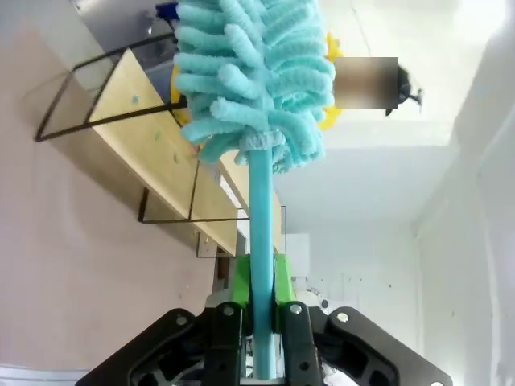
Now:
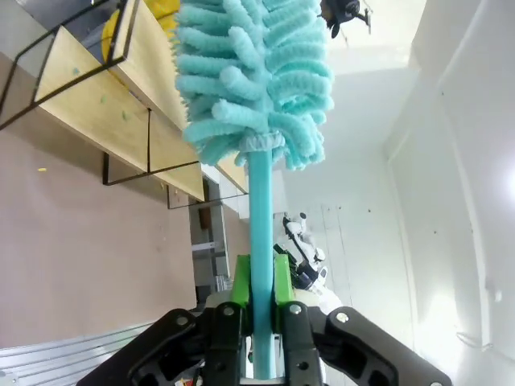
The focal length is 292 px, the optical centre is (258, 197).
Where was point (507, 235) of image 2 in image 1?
out of view
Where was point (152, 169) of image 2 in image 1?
[193, 217]
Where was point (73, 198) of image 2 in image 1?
[106, 229]
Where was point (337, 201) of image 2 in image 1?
[359, 272]
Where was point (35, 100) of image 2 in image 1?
[90, 120]
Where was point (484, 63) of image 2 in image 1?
out of view
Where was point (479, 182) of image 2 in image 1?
[505, 267]
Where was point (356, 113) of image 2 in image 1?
[391, 187]
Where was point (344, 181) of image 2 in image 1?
[369, 253]
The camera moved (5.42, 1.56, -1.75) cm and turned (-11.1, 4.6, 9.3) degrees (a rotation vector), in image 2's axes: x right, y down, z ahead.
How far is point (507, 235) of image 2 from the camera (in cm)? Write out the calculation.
In image 1: out of view, so can't triangulate
Estimated depth ≈ 135.4 cm
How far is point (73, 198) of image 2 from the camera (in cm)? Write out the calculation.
In image 1: (106, 229)
Lens distortion: too large to triangulate
Estimated depth ≈ 64.2 cm
